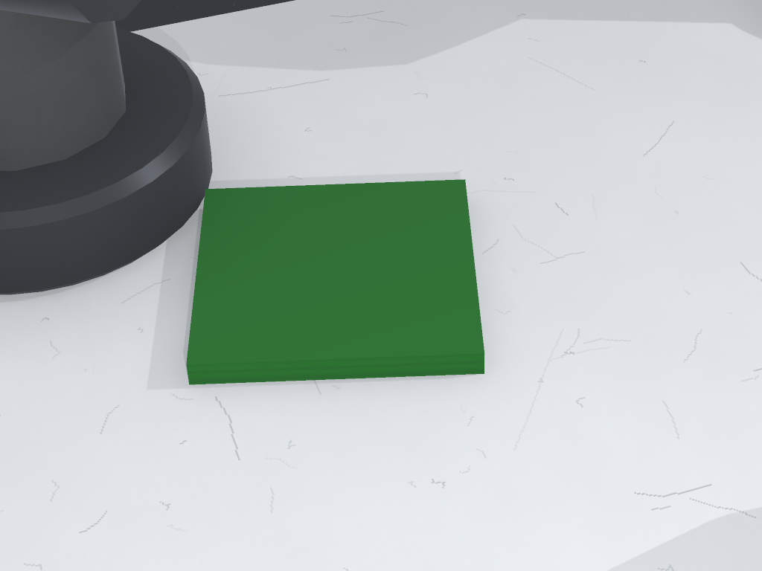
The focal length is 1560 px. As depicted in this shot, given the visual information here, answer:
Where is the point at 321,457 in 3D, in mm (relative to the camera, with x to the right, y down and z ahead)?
(-18, 52, 473)

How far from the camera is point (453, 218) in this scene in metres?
0.548

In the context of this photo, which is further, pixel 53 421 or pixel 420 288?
pixel 420 288

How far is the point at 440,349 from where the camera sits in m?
0.496

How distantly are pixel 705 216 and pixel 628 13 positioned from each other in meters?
0.146

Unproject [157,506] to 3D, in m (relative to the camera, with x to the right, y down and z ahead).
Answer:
(-0.066, 0.065, 0.459)

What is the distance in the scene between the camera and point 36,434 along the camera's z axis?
1.588ft

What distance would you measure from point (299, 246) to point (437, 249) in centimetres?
4.8

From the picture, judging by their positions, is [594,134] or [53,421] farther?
[594,134]

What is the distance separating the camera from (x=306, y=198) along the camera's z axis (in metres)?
0.560

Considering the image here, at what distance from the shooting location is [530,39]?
0.658 m

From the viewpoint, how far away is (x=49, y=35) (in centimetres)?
50.9

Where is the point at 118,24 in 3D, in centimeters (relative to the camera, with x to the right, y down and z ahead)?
(-33.6, -33.4, 199.8)

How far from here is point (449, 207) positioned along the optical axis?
0.554m

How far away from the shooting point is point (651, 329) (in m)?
0.513

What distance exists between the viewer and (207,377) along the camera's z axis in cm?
49.7

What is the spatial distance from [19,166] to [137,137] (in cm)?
4.2

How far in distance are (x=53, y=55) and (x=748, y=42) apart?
0.296 m

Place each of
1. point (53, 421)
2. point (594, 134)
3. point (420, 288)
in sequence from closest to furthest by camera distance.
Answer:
point (53, 421), point (420, 288), point (594, 134)

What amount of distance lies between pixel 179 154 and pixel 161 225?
26mm

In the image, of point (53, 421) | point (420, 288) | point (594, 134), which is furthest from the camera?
point (594, 134)
